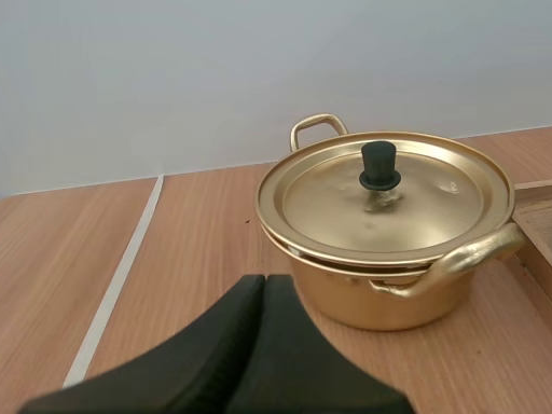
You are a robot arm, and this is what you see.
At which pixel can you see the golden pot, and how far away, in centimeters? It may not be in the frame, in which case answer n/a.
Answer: <386, 254>, 22 cm
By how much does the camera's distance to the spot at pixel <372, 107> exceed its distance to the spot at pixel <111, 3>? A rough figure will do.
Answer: 6 cm
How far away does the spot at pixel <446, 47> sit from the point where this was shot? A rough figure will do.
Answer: 42 cm
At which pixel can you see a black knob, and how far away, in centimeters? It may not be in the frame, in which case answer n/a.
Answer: <380, 164>, 26 cm
